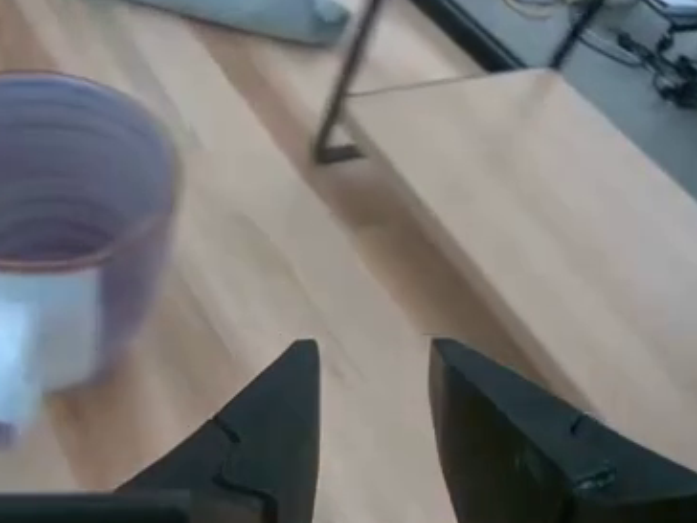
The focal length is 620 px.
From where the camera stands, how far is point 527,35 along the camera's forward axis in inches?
103.09

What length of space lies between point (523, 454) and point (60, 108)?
0.658 ft

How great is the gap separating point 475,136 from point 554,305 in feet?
0.395

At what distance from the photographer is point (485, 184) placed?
346 mm

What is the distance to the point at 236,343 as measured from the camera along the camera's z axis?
28.6 cm

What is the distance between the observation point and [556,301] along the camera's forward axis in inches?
12.04

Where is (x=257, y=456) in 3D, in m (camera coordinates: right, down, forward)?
(-0.010, 0.020, 0.065)

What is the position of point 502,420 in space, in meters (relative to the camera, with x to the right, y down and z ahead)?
(0.018, 0.019, 0.075)

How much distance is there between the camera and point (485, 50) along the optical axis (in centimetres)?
52.1

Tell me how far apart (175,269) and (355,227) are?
0.108 metres

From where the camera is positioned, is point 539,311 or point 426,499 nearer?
point 426,499

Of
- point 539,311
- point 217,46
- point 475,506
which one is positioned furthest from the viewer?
point 217,46

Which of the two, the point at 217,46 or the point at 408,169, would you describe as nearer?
the point at 408,169

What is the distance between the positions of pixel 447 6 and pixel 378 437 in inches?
15.97

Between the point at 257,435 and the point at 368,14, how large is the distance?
0.282 m

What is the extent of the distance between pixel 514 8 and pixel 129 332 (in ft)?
9.457

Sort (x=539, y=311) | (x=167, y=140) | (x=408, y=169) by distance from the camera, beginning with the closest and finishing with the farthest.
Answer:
(x=167, y=140) → (x=539, y=311) → (x=408, y=169)

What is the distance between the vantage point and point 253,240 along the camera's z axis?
12.90 inches

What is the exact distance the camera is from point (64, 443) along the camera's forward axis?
23.4cm

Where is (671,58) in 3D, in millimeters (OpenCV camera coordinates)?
(1442, -912, 2840)

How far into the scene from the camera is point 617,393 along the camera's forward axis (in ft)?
0.923

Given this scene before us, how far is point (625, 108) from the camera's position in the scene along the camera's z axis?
2.474 meters

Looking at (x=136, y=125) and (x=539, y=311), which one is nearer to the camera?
(x=136, y=125)
